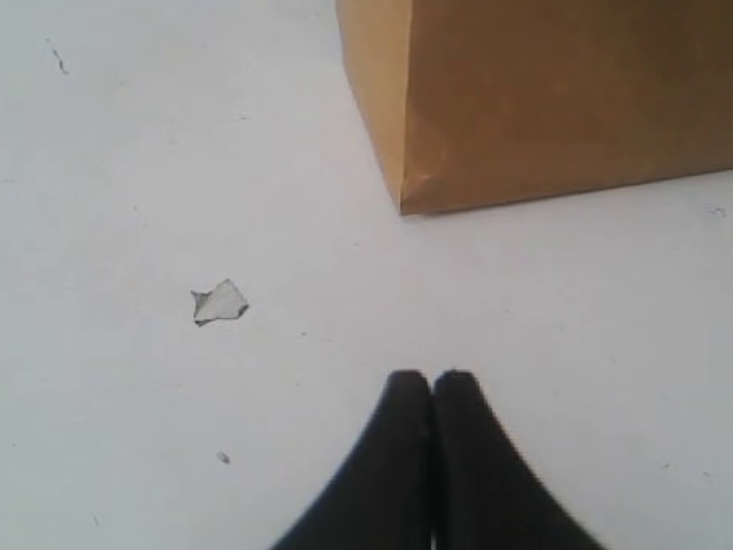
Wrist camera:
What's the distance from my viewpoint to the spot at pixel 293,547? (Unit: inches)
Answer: 3.0 inches
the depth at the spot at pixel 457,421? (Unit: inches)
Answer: 3.9 inches
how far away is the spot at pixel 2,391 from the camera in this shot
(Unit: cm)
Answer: 28.6 centimetres
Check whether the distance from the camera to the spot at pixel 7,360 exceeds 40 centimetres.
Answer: no
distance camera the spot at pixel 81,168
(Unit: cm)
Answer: 37.3 centimetres
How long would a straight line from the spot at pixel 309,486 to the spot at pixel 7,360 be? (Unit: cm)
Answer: 12.1 centimetres
